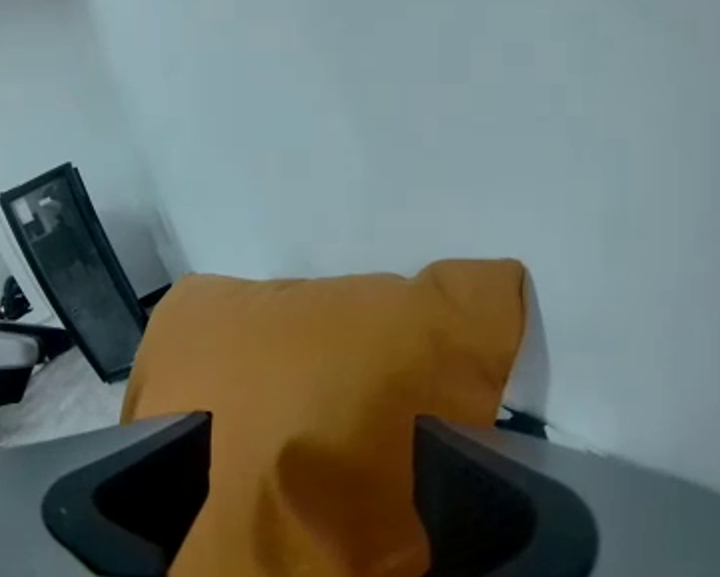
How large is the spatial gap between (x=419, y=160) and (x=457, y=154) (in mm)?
33

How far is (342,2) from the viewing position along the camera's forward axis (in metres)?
0.18

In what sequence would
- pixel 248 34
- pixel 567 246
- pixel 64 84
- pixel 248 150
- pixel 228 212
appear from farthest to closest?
pixel 64 84 → pixel 228 212 → pixel 248 150 → pixel 248 34 → pixel 567 246

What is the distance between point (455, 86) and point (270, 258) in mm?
438

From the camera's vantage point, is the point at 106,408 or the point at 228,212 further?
the point at 106,408

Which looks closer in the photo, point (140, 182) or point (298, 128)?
point (298, 128)

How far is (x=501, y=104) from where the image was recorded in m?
0.15

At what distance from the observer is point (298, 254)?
1.443ft

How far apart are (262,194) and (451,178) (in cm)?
32.6

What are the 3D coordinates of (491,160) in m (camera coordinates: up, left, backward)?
(0.079, -0.085, -0.178)

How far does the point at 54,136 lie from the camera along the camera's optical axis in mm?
1158

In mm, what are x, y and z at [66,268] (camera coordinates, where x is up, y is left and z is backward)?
(73, 1260, -948)

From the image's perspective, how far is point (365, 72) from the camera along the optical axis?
0.20 metres

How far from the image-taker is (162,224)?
1.70 meters

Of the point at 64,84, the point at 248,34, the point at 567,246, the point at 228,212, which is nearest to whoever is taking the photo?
the point at 567,246

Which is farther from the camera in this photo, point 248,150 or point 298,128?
point 248,150

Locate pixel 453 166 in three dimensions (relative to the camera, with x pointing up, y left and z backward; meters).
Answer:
(0.083, -0.067, -0.200)

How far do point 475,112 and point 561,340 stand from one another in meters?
0.16

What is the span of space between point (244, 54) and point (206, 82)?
6.34 inches

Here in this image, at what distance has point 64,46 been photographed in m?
0.98

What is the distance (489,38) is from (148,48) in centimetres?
82.9

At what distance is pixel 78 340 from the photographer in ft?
3.55

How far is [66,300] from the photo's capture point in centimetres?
99.4
